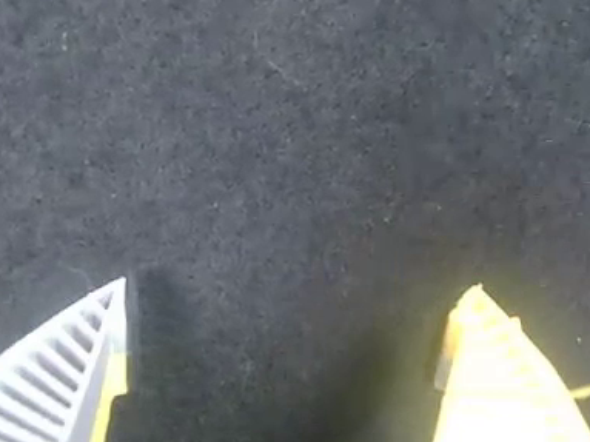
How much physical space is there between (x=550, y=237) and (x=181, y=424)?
92 mm

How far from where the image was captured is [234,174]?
0.141m

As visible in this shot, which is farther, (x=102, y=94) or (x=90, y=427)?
(x=102, y=94)

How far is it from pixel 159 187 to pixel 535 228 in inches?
3.33

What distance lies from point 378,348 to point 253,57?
68 millimetres

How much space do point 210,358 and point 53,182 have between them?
4.8 centimetres

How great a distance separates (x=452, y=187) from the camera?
6.12 inches

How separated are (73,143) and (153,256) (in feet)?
0.090

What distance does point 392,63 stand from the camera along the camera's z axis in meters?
0.148

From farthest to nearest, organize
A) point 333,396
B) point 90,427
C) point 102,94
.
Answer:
1. point 333,396
2. point 102,94
3. point 90,427

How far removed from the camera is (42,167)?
0.429 ft

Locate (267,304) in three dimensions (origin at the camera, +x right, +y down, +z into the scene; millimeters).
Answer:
(-6, 18, 147)

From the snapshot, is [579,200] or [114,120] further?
[579,200]

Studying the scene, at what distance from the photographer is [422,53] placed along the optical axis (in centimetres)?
14.9

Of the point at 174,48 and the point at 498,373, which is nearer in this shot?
the point at 498,373

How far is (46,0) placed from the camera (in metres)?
0.127

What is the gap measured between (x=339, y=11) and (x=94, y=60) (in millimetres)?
50

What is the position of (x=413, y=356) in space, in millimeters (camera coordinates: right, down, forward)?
(26, 30, 158)

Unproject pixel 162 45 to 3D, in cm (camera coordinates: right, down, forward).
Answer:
(-2.6, -3.4, 13.4)

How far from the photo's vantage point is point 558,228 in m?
0.164

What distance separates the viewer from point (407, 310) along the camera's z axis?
15.6 centimetres

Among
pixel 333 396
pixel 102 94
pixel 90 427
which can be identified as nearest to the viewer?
pixel 90 427

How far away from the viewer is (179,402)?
145 mm
